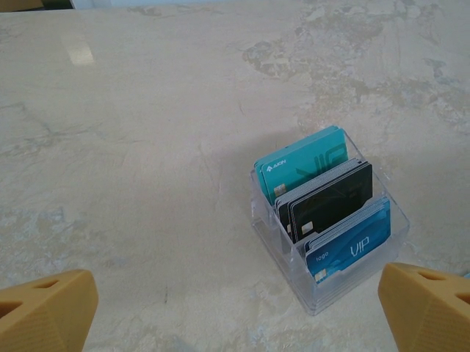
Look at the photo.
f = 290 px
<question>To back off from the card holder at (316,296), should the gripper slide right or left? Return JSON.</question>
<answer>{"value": "left"}</answer>
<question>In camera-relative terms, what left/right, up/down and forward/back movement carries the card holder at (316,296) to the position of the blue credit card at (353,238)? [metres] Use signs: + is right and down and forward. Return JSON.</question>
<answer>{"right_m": 0.034, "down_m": -0.042, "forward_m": 0.011}</answer>
